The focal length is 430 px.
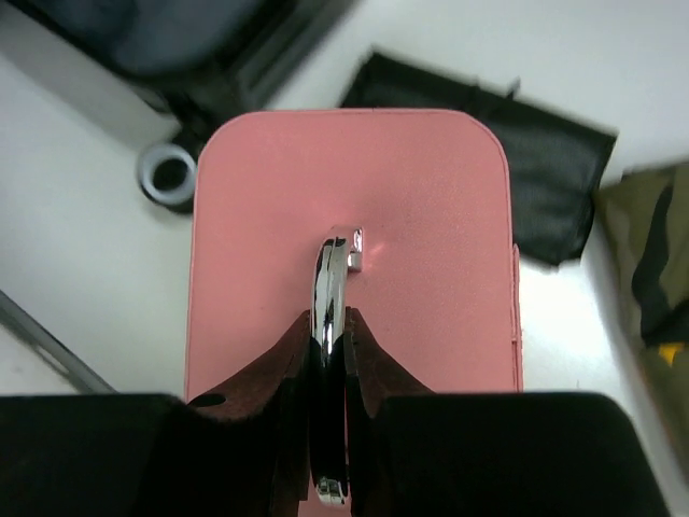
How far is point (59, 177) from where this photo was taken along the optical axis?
0.409 m

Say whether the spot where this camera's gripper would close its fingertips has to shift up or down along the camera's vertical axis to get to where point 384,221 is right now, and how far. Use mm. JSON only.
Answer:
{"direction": "up", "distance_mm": 34}

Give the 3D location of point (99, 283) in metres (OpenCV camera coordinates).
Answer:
(-0.228, 0.021, 0.390)

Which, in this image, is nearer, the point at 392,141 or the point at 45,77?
the point at 392,141

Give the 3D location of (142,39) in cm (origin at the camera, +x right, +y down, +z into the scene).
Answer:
(-19.5, -21.2, 40.1)

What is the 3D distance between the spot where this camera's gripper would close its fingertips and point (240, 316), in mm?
34

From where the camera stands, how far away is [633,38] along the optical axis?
388mm

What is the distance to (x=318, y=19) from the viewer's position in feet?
1.208

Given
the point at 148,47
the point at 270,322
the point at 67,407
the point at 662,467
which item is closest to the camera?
the point at 67,407

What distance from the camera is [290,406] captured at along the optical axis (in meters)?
0.078

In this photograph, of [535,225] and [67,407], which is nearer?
[67,407]

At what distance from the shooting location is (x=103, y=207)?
0.401 meters

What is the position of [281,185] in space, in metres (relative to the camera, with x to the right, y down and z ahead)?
(-0.024, -0.028, 0.160)

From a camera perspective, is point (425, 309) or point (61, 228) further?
point (61, 228)

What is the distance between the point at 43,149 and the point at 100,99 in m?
0.074

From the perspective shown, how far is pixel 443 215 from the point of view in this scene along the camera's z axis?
0.158m

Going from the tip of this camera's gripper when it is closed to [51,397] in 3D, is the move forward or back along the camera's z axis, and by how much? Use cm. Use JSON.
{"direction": "back", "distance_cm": 11.5}

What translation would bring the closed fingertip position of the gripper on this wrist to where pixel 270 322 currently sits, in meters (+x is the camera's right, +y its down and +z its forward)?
(-0.023, 0.003, 0.007)

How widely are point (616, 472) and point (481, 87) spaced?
1.290 feet

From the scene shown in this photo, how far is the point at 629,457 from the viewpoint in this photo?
30 millimetres

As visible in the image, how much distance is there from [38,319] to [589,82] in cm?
55.1

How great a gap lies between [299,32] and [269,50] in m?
0.039

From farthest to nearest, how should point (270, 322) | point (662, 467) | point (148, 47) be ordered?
point (148, 47) → point (662, 467) → point (270, 322)

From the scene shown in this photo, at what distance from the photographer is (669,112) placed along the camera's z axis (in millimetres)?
374

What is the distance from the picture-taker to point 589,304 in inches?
13.95

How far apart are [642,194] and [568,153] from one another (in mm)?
65
